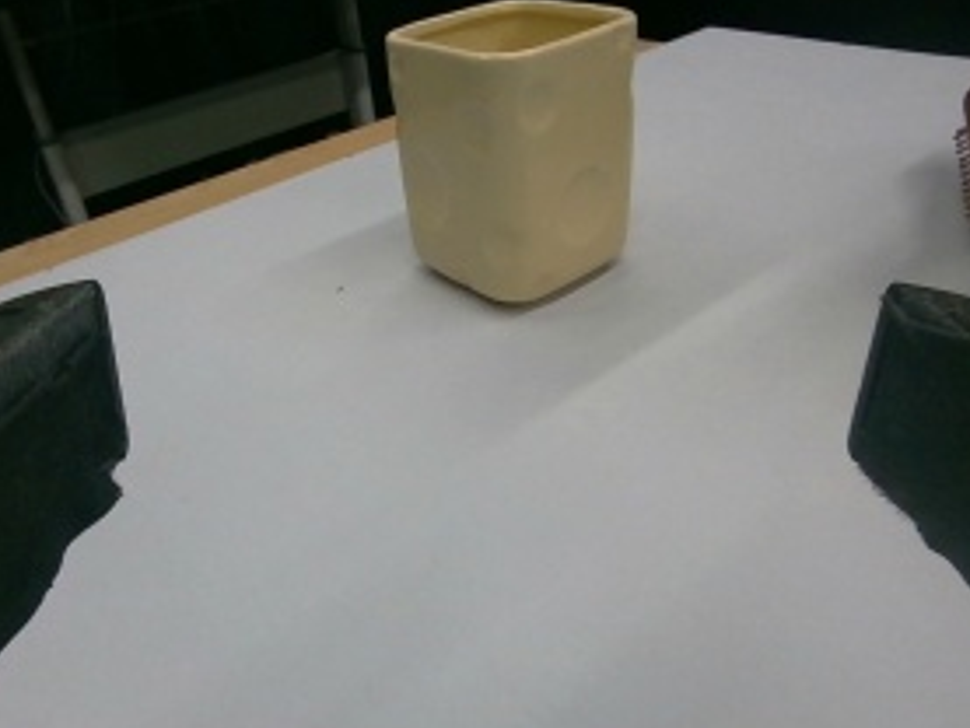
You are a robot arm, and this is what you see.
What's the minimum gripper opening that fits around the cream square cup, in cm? 9.8 centimetres
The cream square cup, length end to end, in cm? 13.9 centimetres
